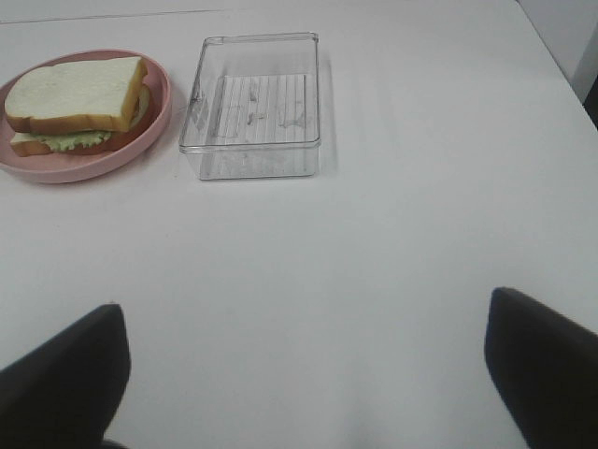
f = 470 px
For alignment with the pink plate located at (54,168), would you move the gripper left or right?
Left.
